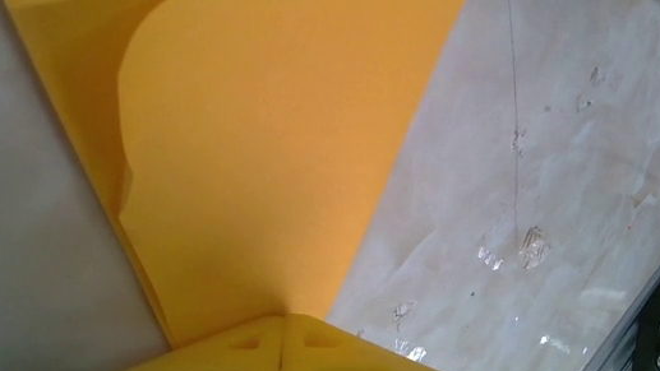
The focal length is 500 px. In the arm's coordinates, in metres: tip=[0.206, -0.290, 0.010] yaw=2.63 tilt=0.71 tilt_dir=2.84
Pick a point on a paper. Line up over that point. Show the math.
Paper: at (285, 102)
Where the gripper would land: (278, 338)
Offset right in the image ≈ 0.001 m
Offset up in the image ≈ 0.044 m
Image right, in the arm's axes = (cos(yaw), sin(yaw)) = (cos(2.63), sin(2.63)) = (-0.872, 0.490)
Image up, in the arm's axes = (-sin(yaw), cos(yaw)) = (-0.490, -0.872)
Move = offset right × image right + offset up × image up = 0.001 × (-0.872, 0.490) + 0.044 × (-0.490, -0.872) = (-0.022, -0.038) m
Target = tip + move = (0.206, -0.290) + (-0.022, -0.038) = (0.184, -0.328) m
Length of the move = √((-0.022)² + (-0.038)²) = 0.044 m
Already lined up (within 0.02 m)? 0.044 ≥ 0.02, so no
